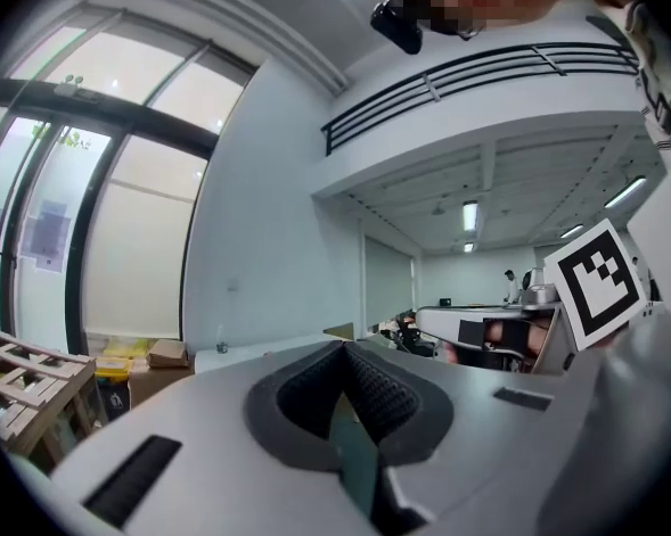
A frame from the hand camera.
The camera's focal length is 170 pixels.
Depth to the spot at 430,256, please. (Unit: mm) 5887 mm
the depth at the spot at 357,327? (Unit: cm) 264.4 cm
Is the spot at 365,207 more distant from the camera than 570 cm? no
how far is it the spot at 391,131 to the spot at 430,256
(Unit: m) 5.522 m
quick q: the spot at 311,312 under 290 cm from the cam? yes
